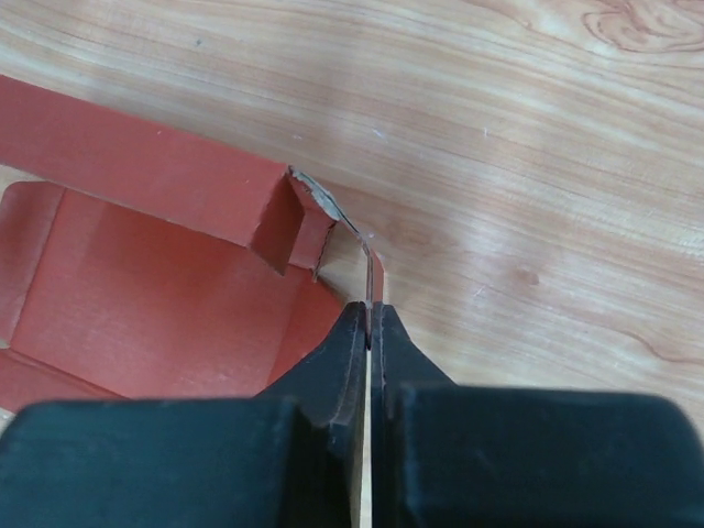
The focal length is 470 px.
[INFO] viewer distance to the surface at x=420, y=168: 18.5 cm
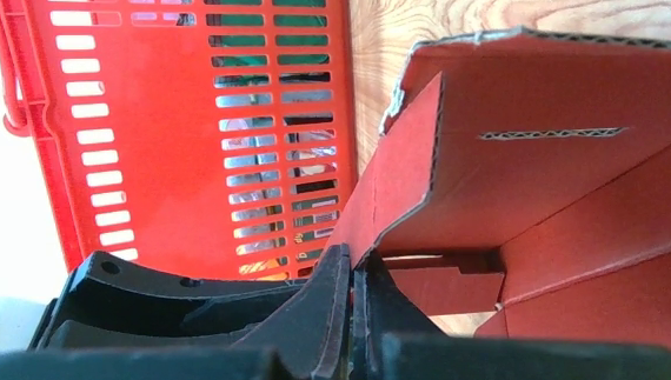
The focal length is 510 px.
[INFO] viewer distance to the surface at x=178, y=148: 38.7 cm
